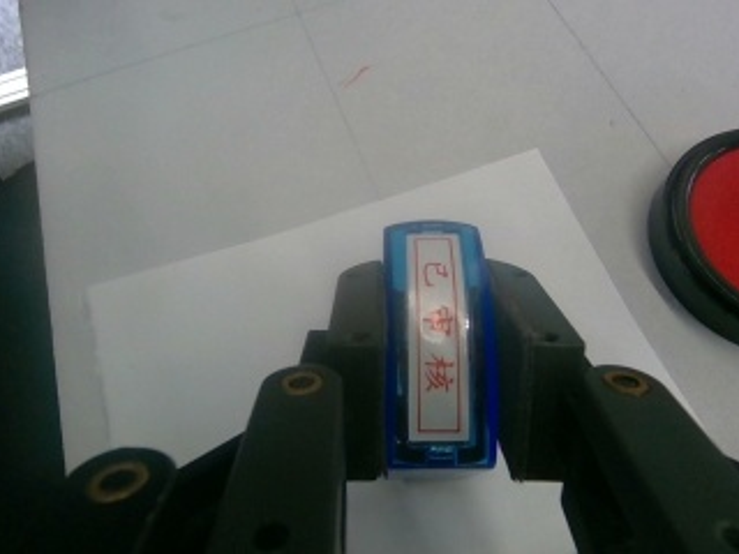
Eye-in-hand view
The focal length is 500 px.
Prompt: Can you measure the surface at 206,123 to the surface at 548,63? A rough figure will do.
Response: My estimate is 13 centimeters.

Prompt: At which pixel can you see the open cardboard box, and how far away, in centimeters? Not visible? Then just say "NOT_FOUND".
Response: NOT_FOUND

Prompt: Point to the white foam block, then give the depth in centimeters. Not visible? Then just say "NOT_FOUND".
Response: NOT_FOUND

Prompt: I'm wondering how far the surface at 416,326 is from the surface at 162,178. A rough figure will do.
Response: Around 12 centimeters.

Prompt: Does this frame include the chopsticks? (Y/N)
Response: N

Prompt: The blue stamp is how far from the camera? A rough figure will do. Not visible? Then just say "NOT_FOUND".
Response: The blue stamp sits about 9 centimeters away.

